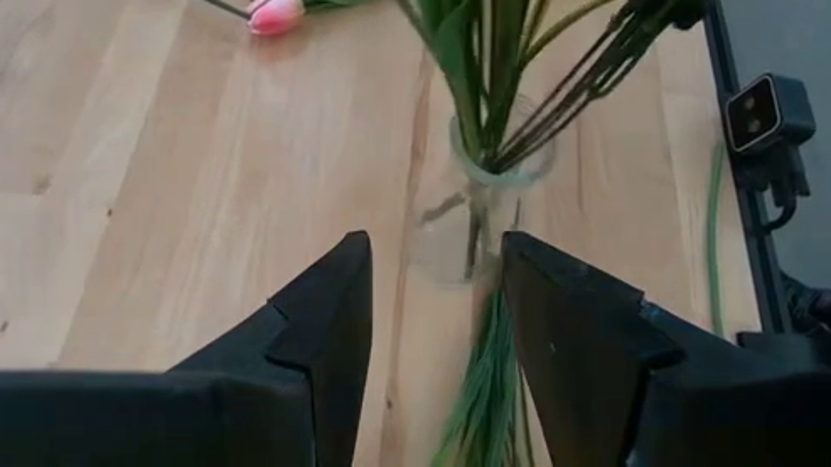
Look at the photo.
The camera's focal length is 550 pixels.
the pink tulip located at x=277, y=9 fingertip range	33.5 cm
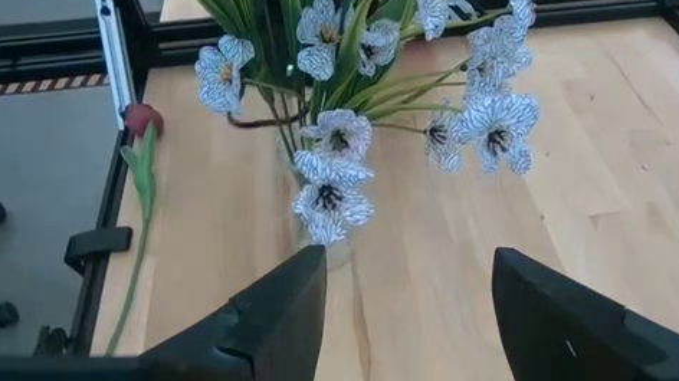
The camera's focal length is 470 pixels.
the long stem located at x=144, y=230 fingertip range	41.5 cm
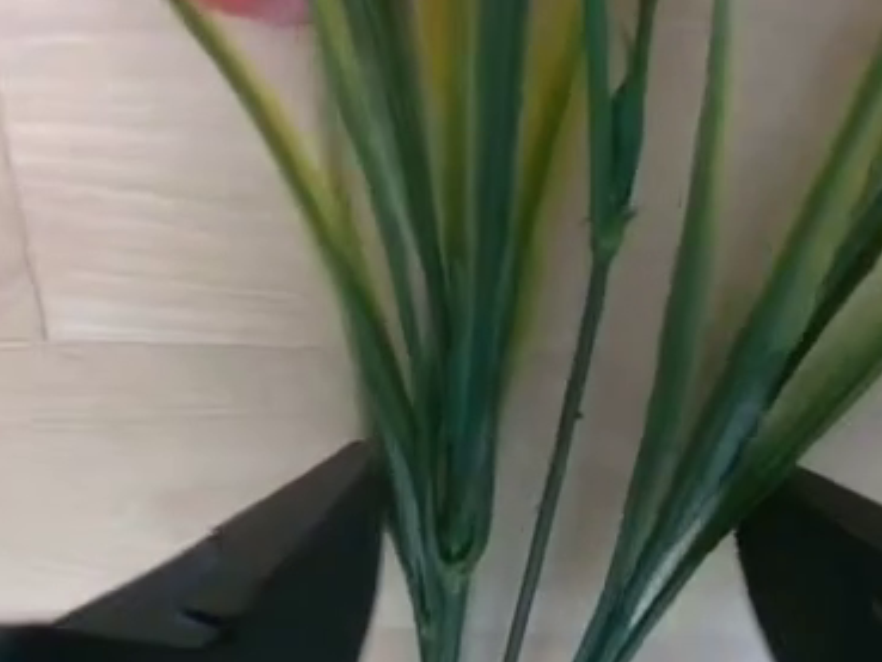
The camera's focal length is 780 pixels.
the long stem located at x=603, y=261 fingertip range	3.1 cm
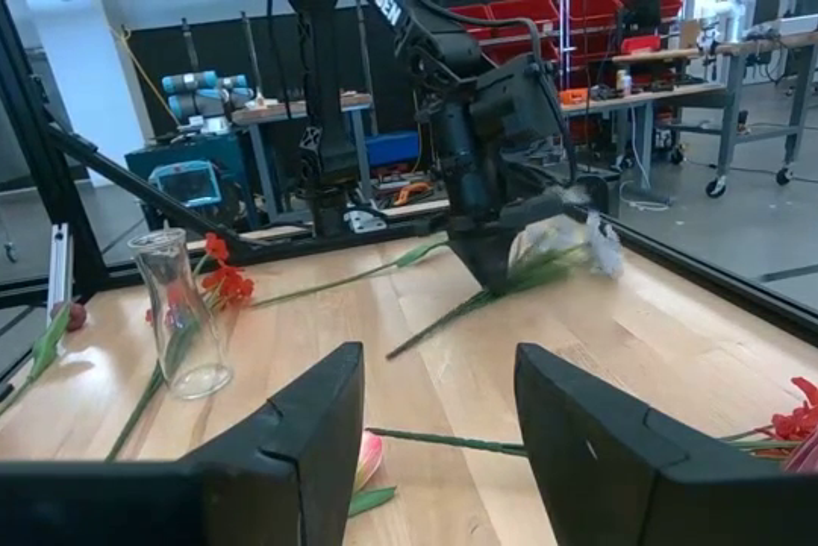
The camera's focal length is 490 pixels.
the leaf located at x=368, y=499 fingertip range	22.8 cm
